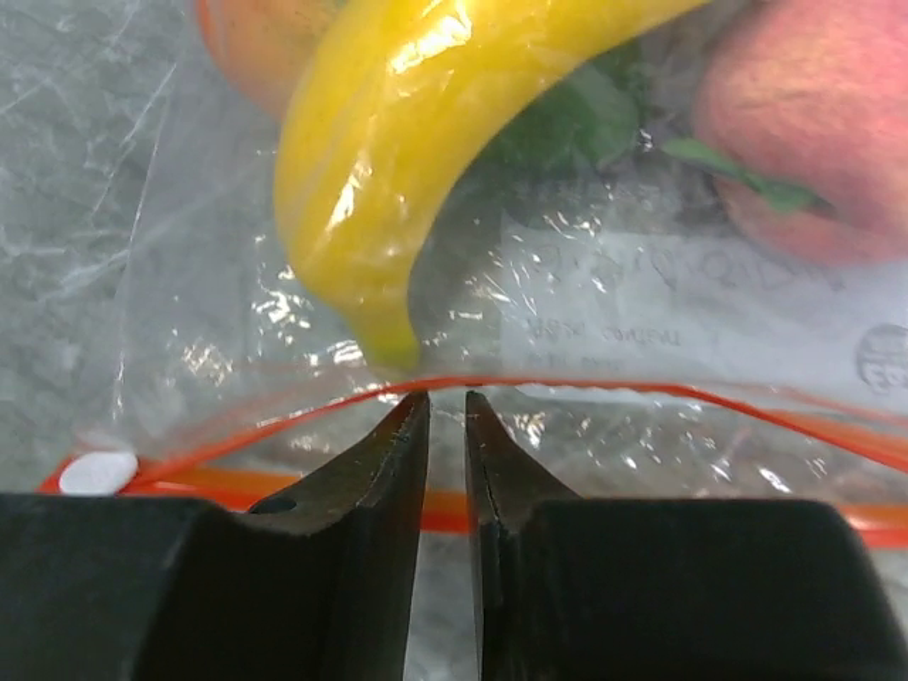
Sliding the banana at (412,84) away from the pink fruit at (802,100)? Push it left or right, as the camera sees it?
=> left
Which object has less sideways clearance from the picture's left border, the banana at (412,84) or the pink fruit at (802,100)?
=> the banana
